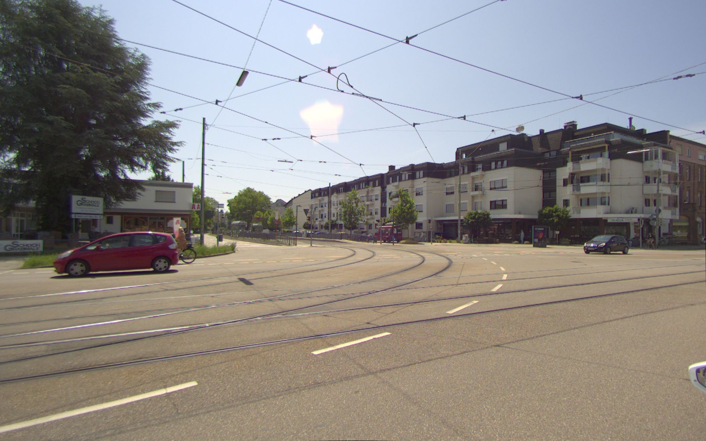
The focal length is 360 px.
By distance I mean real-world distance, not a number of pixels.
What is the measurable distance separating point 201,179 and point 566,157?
44393 millimetres

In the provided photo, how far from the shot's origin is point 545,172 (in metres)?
51.8

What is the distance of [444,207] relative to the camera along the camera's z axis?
60.6 meters

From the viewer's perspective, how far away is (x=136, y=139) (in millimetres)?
28344

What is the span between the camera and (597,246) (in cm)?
2837

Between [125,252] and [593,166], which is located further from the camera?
[593,166]

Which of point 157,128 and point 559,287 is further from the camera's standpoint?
point 157,128

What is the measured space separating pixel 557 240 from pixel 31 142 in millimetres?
52622

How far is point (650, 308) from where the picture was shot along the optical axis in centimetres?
716

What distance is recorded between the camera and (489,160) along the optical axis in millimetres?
52744

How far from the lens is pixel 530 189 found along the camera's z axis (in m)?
51.1

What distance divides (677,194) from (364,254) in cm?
5421

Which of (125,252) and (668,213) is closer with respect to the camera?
(125,252)

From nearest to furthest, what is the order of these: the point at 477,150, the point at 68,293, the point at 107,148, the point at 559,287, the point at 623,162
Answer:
the point at 68,293 < the point at 559,287 < the point at 107,148 < the point at 623,162 < the point at 477,150

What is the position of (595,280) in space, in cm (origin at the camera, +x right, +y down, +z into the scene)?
(749, 173, 1130)

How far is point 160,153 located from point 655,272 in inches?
1356

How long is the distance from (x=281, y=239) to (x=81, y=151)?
69.9ft

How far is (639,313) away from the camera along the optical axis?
267 inches

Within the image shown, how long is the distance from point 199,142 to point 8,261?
64.1 ft

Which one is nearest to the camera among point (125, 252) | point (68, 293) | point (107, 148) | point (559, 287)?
point (68, 293)

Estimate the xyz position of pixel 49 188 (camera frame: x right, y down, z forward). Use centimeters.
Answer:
(-2256, -246, 2669)

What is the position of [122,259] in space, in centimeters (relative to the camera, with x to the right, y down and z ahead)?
(-833, 123, 1291)

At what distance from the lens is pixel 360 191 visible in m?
77.1
